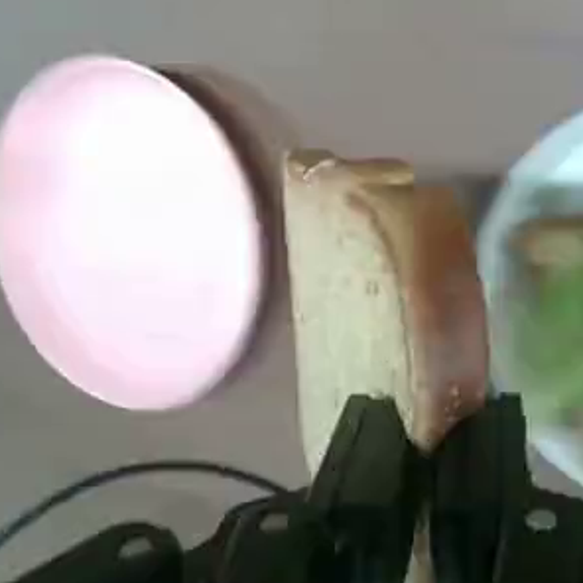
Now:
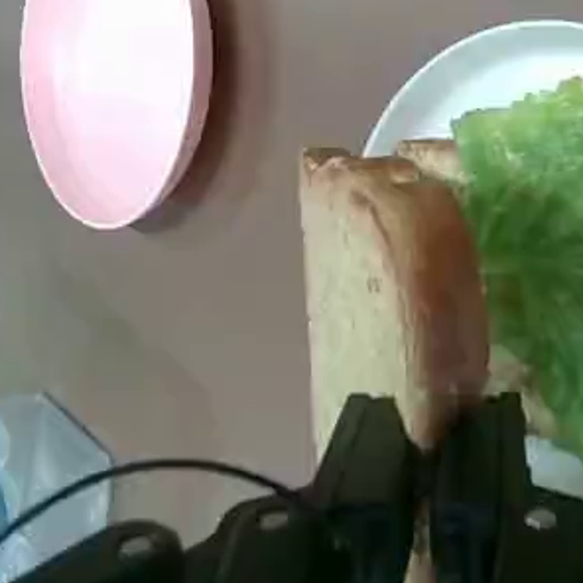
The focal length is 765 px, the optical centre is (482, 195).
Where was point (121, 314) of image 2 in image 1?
[187, 485]
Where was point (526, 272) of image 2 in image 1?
out of view
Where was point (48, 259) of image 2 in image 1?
[68, 457]
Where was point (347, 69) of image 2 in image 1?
[418, 179]
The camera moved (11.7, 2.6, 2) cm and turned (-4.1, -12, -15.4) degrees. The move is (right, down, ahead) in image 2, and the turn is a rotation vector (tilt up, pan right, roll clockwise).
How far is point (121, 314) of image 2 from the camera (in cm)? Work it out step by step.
In image 1: (187, 485)
Lens distortion: small
With the camera's turn undone = (187, 485) rotated by (4.1, 12, 15.4) degrees = (309, 348)
Disparity in x = 309 - 121 = 188 px
Pixels from centre = 309 - 482 = -173 px
Depth = (focal length × move right - pixels from centre × move ahead) / disparity = (765 × 11.7 - (-173) × 2) / 188 = (8950.5 - (-346)) / 188 = 9296.5 / 188 = 49.4 cm
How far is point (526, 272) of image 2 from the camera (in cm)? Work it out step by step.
In image 1: out of view, so can't triangulate
Estimated depth ≈ 24.5 cm
